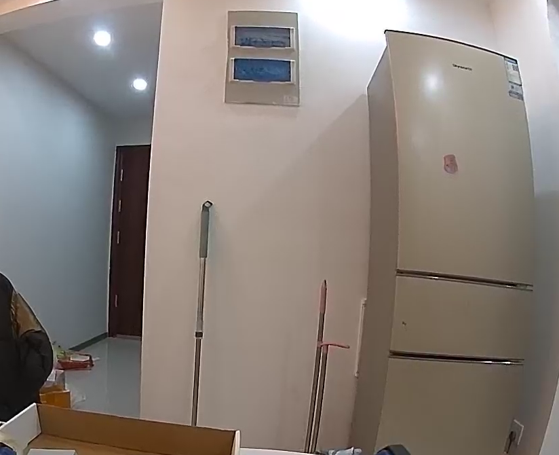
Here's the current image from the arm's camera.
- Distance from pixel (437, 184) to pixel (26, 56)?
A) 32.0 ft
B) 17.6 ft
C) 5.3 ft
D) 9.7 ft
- D) 9.7 ft
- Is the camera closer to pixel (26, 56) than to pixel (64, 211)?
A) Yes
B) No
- A) Yes
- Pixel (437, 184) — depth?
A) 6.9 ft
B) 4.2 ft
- B) 4.2 ft
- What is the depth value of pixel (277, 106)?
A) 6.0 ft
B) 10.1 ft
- A) 6.0 ft
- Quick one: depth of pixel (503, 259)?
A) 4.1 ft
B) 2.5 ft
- A) 4.1 ft
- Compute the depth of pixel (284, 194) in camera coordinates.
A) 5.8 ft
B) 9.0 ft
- A) 5.8 ft
